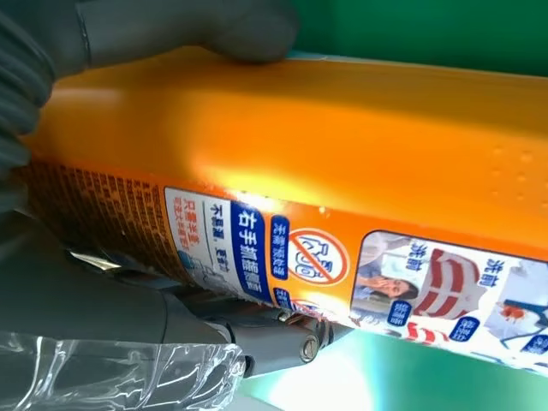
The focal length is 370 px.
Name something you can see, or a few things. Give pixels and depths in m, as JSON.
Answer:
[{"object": "bottle", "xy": [402, 171], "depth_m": 0.079}]

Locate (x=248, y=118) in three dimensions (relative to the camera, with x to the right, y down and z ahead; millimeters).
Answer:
(-6, -21, 90)

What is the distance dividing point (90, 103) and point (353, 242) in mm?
82

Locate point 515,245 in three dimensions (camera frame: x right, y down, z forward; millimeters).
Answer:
(50, 8, 74)

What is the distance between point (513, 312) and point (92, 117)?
0.390 ft

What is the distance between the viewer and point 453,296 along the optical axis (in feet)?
0.276

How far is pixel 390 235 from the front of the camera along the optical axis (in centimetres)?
8.3

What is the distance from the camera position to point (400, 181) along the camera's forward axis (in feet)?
0.260

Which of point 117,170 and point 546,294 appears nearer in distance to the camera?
point 546,294

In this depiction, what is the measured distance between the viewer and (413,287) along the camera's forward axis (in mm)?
87

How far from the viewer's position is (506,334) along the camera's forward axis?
0.274ft

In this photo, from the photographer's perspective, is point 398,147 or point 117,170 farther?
point 117,170

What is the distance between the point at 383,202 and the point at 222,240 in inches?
1.78

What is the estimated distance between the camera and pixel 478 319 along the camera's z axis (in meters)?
0.085

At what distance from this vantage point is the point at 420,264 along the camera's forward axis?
8.3 cm

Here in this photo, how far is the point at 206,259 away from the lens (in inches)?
4.29
